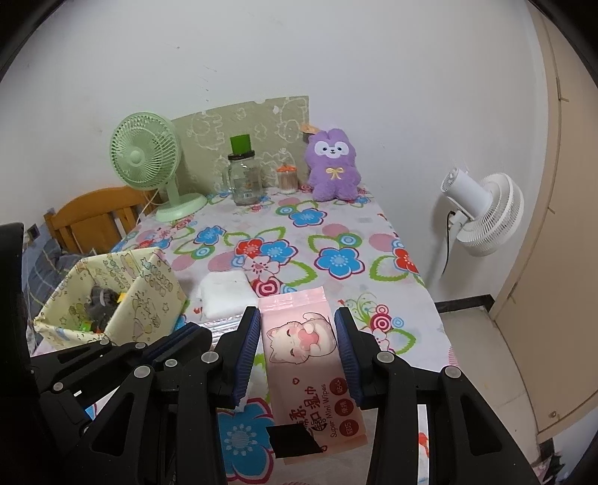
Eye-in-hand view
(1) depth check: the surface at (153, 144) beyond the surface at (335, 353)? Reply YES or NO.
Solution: YES
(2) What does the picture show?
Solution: A black gripper holds a pink package over a table with a floral cloth, where a green fan, a glass jar, a purple plush toy and a fabric basket sit, with a white fan off to the right.
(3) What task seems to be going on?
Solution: Gripping a pink tissue pack
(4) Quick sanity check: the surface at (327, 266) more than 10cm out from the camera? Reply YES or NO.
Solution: YES
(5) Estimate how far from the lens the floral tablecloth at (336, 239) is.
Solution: ~42.3cm
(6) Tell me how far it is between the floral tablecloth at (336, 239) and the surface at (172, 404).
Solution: ~38.9cm
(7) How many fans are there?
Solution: There are two fans.
